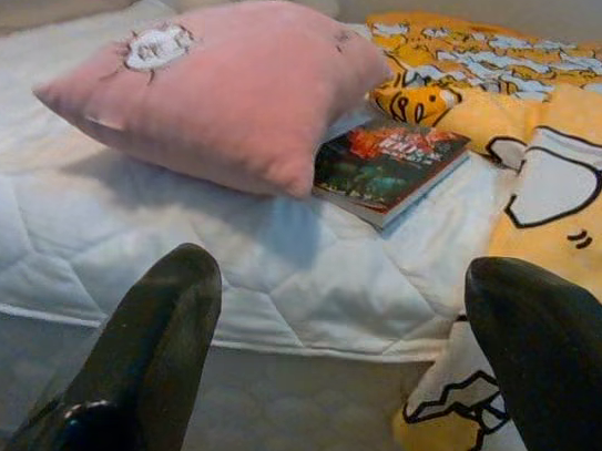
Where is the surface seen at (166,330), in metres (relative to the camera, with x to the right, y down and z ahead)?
(-0.020, 0.016, 0.067)

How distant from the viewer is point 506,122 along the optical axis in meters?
0.539

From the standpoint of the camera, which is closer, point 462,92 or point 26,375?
point 26,375

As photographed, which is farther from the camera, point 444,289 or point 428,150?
point 428,150

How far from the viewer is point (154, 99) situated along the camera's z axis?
1.295 feet

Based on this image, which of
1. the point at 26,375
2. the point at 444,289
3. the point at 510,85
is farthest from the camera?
the point at 510,85

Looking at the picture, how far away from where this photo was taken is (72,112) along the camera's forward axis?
1.369 ft

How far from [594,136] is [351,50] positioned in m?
0.283

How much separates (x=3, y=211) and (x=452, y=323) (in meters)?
0.429

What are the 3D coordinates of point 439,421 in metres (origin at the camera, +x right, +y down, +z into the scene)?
(0.124, 0.176, 0.396)

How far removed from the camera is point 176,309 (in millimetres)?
72

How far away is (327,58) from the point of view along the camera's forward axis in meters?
0.475

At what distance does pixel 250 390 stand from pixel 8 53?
2.549ft

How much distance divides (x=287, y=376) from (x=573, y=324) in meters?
0.381

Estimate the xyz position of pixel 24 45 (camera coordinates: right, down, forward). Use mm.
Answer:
(-530, -345, 874)

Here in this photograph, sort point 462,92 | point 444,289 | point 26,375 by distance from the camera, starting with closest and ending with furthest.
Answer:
point 444,289 < point 26,375 < point 462,92

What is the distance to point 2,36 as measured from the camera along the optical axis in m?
0.931

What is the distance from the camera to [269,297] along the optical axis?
1.310 feet

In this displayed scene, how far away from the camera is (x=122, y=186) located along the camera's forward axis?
0.456 m

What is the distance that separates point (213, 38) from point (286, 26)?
0.085m

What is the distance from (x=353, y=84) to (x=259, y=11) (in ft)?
0.430

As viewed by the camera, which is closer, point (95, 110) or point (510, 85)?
point (95, 110)

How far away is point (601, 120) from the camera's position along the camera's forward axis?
48.8cm
